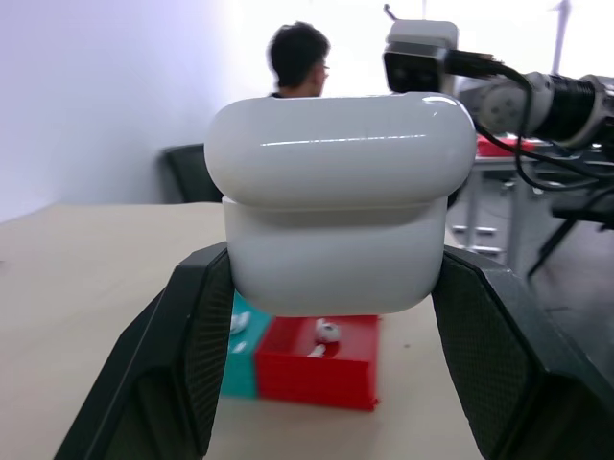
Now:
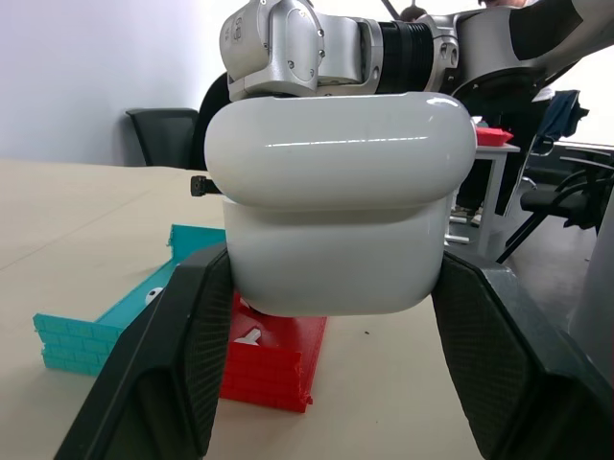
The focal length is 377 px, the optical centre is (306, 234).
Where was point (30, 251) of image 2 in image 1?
[105, 287]
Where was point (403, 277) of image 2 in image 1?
moved
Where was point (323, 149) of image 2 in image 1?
moved
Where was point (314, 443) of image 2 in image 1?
[383, 436]
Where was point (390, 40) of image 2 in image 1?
moved
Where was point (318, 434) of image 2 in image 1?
[385, 429]
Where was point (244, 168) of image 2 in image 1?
moved
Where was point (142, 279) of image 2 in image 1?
hidden
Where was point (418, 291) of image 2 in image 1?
on the gripper
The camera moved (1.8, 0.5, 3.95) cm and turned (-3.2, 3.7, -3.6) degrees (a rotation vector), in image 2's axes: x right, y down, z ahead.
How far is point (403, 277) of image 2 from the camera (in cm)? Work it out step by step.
Match in image 1: it moved, so can't triangulate
Depth ≈ 8.4 cm
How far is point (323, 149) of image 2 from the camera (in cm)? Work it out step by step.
Match in image 1: it moved, so can't triangulate
Depth ≈ 7.2 cm
